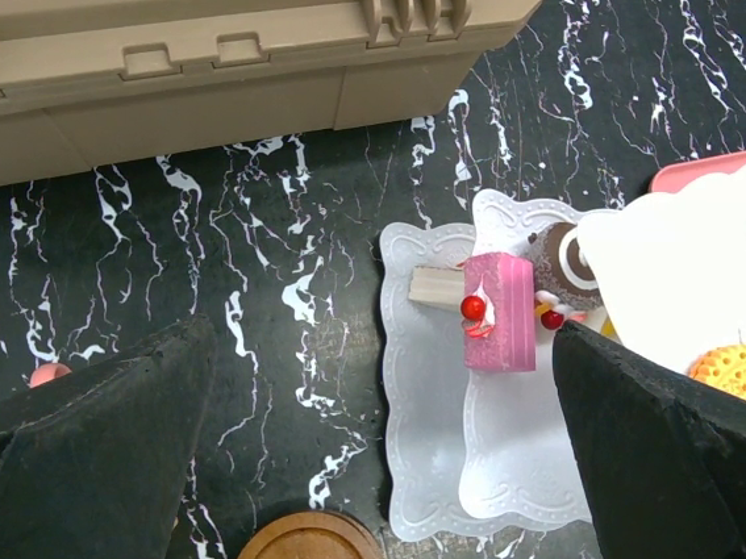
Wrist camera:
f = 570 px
On a mirror-reversed display of this view, which side of the yellow dotted biscuit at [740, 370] would the pink pastry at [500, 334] show up on, left or right?
Answer: right
To slide the yellow dotted biscuit away from the pink pastry, which way do I push it, right or left, from the camera's view?
Answer: right
